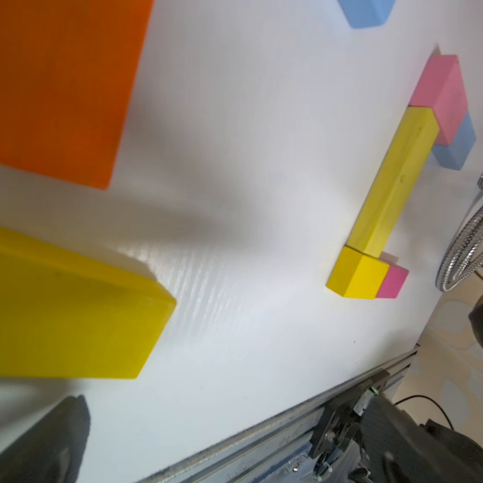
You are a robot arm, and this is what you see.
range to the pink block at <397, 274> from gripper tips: 0.213 metres
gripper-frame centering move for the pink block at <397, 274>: 0.146 metres right, 0.041 metres down
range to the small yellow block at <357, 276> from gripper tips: 0.134 metres
